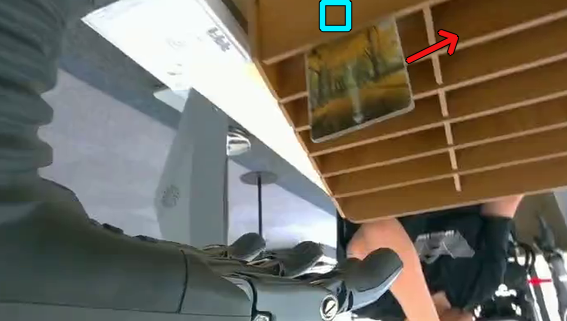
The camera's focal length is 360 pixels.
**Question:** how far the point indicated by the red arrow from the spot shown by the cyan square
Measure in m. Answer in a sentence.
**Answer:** A string stretched from the point indicated by the red arrow to the spot shown by the cyan square would measure 0.066 m.

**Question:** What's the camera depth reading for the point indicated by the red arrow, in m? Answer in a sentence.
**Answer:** Judging by eye, the point indicated by the red arrow is 0.196 m from the camera.

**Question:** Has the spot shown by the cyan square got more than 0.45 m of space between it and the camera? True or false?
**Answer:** false

